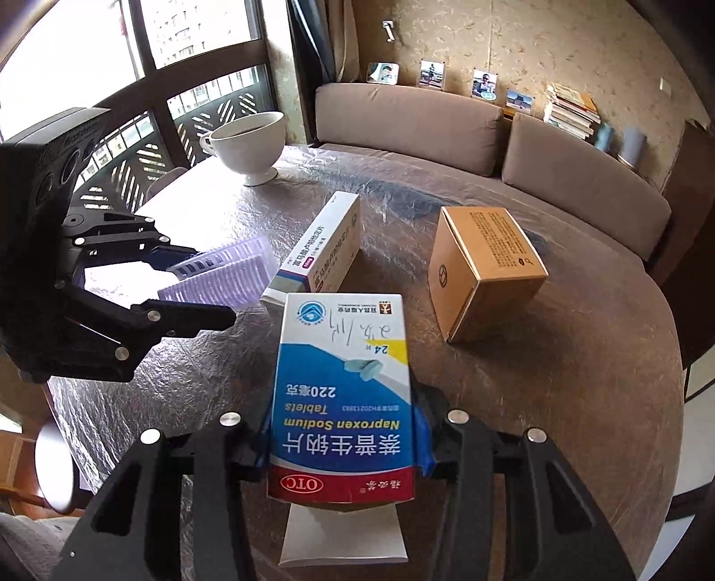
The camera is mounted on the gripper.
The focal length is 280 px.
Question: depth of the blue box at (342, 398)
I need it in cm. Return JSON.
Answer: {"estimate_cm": 8.2}

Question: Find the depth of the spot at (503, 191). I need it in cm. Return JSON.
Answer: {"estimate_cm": 97.1}

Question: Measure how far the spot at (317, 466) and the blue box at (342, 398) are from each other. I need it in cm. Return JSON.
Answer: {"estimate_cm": 2.3}

